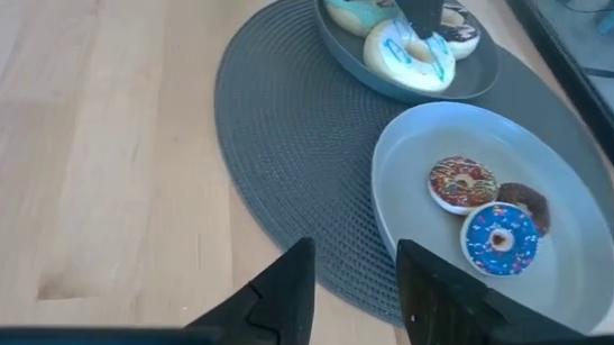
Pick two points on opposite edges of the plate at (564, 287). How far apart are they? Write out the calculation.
Physical size ≈ 19.8 cm
Opposite edges: (372, 156), (613, 252)
Size in pixels = √((613 − 372)² + (252 − 156)²) = 259 px
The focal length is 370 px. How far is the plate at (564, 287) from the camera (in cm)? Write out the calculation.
Distance from the camera = focal length × physical size ÷ size in pixels = 370 × 19.8 ÷ 259 = 28.3 cm
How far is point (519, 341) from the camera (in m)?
0.054
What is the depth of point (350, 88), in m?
0.316
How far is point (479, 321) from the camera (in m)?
0.061
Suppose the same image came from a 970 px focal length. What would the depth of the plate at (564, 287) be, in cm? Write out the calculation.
Distance from the camera = focal length × physical size ÷ size in pixels = 970 × 19.8 ÷ 259 = 74.2 cm
